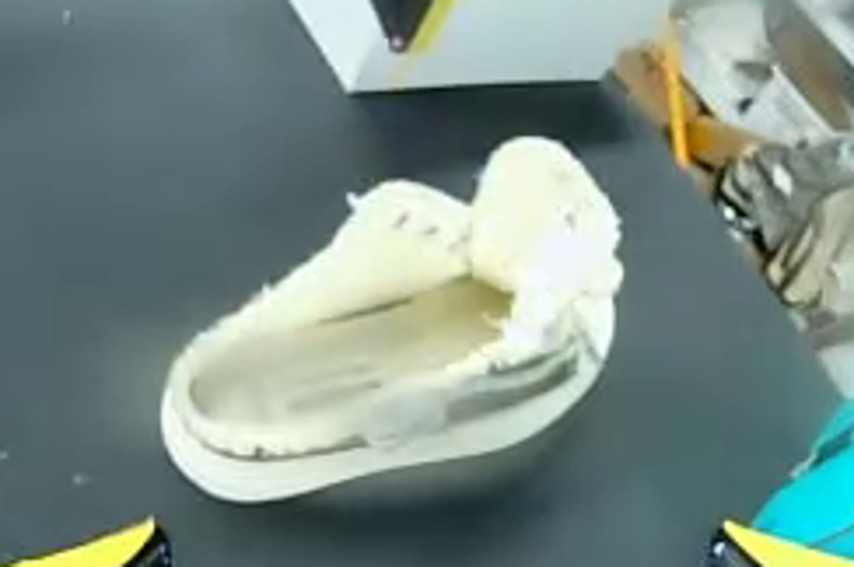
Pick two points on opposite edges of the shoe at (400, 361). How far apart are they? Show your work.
Actual span ~ 11.6 cm
Edges: (351, 214), (433, 459)
Span in the image = sqrt((433 - 351)**2 + (459 - 214)**2) = 258 px
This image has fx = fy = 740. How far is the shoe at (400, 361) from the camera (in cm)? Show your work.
Distance from the camera = focal length * actual span / span in the image = 740 * 11.6 / 258 = 33.3 cm
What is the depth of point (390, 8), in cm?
32.2
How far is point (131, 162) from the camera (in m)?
0.40
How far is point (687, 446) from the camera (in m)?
0.47
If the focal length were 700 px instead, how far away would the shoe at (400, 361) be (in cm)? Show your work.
Distance from the camera = focal length * actual span / span in the image = 700 * 11.6 / 258 = 31.5 cm
